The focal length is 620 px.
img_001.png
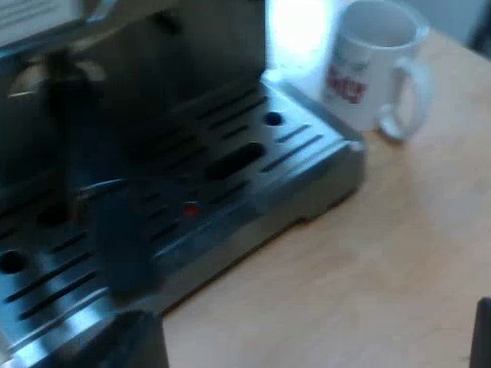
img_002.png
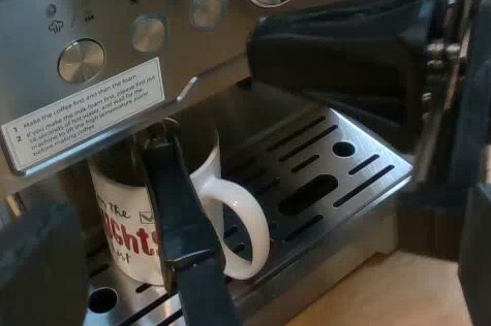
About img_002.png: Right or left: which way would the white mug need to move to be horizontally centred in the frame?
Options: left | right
right
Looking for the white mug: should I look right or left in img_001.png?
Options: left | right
right
